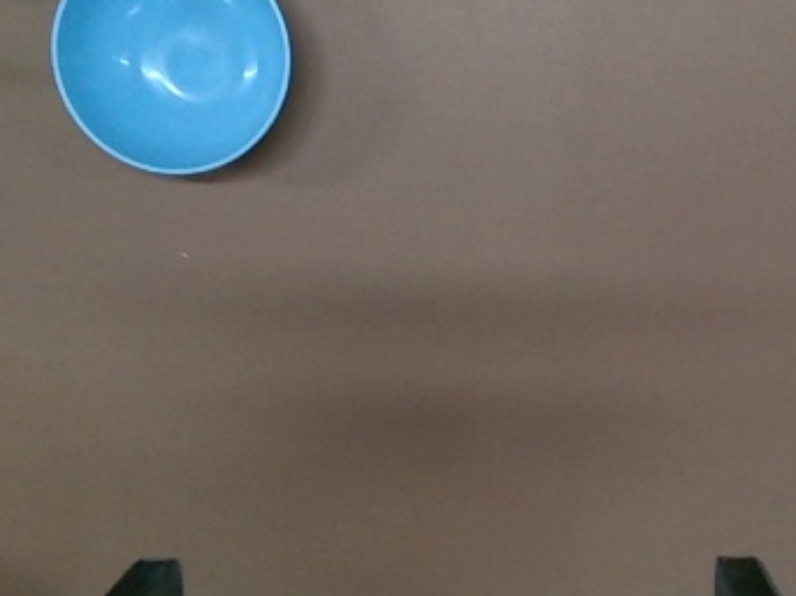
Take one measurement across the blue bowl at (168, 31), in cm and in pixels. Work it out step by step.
Actual size ≈ 13.2 cm
Opposite edges: (52, 53), (288, 53)
Size in the image = 288 - 52 = 236 px
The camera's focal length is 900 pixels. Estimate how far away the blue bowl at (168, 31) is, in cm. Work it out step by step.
Depth = focal length · actual size / size in the image = 900 · 13.2 / 236 = 50.3 cm
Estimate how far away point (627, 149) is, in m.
0.57
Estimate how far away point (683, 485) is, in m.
0.61
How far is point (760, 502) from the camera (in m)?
0.61
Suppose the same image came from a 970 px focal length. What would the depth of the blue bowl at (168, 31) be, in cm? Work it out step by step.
Depth = focal length · actual size / size in the image = 970 · 13.2 / 236 = 54.3 cm
